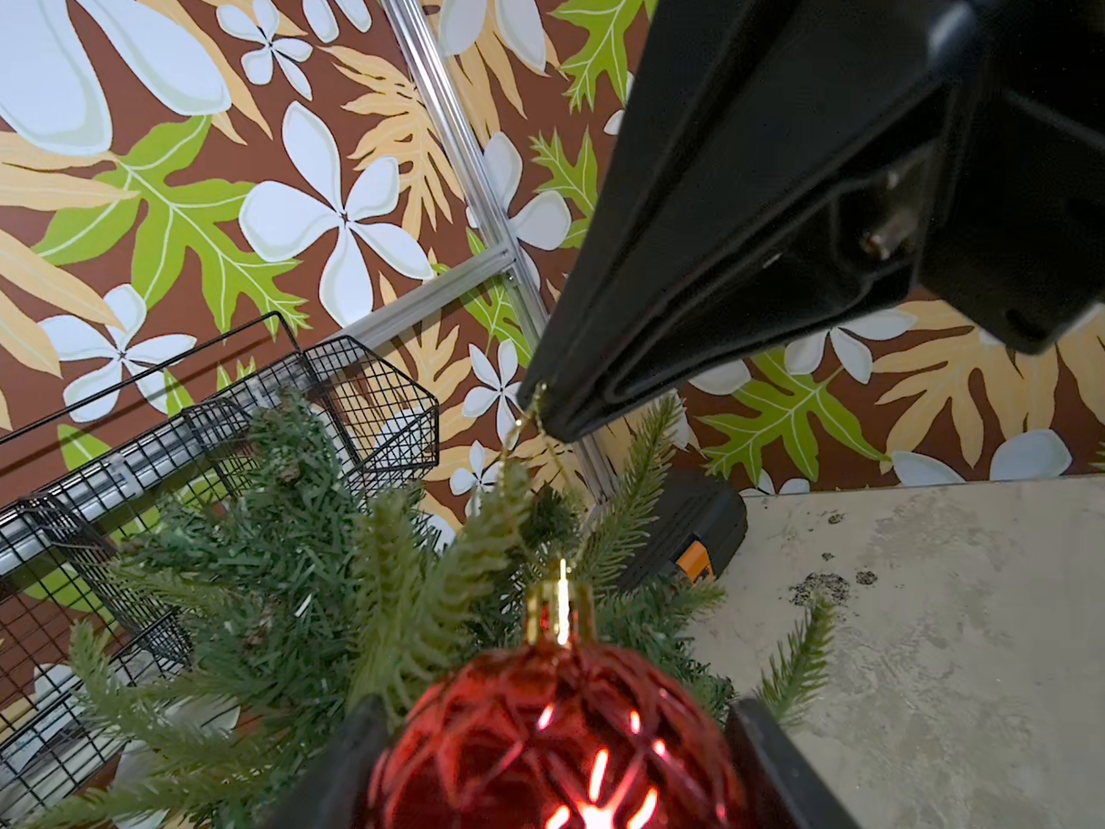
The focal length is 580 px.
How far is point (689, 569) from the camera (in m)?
0.603
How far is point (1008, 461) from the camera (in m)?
0.645
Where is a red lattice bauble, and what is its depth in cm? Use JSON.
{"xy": [554, 805], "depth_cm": 6.2}
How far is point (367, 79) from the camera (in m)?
0.689
